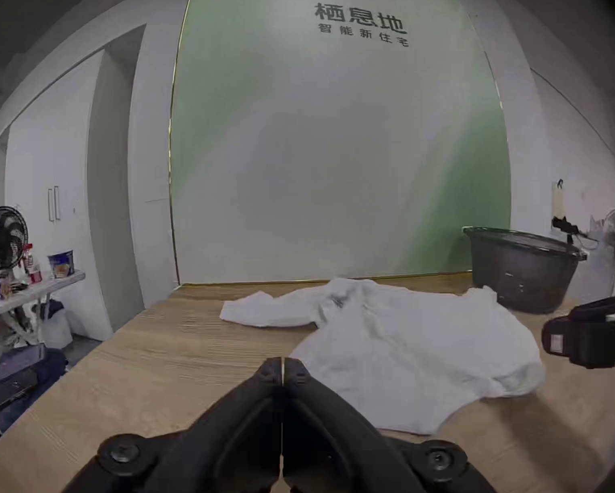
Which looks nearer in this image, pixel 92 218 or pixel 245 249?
pixel 245 249

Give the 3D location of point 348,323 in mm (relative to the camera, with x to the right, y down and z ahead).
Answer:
(64, 116, 335)

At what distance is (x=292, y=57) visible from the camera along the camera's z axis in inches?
19.70

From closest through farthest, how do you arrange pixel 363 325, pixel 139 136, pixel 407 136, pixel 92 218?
pixel 363 325
pixel 407 136
pixel 139 136
pixel 92 218

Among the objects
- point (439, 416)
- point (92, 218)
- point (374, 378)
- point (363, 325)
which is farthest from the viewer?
point (92, 218)

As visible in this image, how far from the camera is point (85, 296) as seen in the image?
1.135m

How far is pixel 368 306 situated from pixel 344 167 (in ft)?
1.182

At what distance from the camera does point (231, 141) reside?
1.722 feet

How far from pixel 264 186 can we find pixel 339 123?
0.849 feet

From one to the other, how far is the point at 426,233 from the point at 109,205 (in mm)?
1850

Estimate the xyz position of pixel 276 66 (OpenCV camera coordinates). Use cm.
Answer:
(-7.1, -49.3, 50.1)

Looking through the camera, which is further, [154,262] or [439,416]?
[154,262]

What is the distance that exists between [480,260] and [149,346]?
729 mm

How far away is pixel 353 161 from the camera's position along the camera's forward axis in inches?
22.43

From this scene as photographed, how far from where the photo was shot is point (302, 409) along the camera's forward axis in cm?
6.7

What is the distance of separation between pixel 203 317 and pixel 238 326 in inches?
3.11

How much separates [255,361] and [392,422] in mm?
195

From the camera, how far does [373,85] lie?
537mm

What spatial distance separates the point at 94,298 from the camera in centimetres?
114.3

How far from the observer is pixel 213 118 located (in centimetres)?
50.6

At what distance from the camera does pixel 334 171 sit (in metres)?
0.569

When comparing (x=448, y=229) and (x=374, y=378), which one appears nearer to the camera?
(x=374, y=378)

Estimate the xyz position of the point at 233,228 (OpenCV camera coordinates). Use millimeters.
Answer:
(-187, -48, 564)
